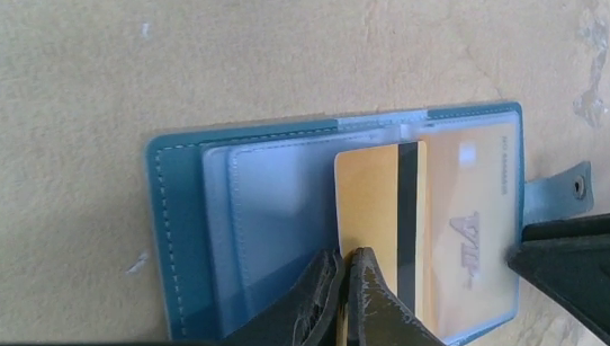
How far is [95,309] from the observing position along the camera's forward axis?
0.128 m

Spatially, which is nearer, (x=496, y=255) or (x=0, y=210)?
(x=0, y=210)

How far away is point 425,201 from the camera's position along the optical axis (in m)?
0.176

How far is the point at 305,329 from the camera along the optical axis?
0.084m

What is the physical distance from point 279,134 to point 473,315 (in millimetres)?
119

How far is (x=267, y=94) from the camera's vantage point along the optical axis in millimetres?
145

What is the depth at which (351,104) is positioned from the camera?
0.161 meters

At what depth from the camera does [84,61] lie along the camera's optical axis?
12.0 centimetres

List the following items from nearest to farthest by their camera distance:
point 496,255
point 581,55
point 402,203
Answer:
point 402,203, point 496,255, point 581,55

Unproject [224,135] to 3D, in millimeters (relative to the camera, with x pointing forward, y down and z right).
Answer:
(139, -10, -22)

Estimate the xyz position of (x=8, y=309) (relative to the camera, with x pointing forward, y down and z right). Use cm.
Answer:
(11.8, 3.1, -6.6)

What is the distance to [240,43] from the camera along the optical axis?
13.9 cm

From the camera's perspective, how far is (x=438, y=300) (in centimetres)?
18.6

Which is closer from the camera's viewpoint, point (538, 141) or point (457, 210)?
point (457, 210)

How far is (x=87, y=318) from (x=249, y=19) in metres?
0.088

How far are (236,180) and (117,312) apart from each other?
0.045 metres

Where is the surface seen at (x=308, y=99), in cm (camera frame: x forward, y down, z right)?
(15.2, -2.3, 0.2)

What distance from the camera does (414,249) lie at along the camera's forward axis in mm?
174

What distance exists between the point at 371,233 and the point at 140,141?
7.7 centimetres

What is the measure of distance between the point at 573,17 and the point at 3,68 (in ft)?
0.763

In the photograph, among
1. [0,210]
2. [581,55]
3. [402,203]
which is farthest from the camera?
[581,55]

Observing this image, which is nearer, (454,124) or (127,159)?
(127,159)

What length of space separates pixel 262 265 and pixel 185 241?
25 mm
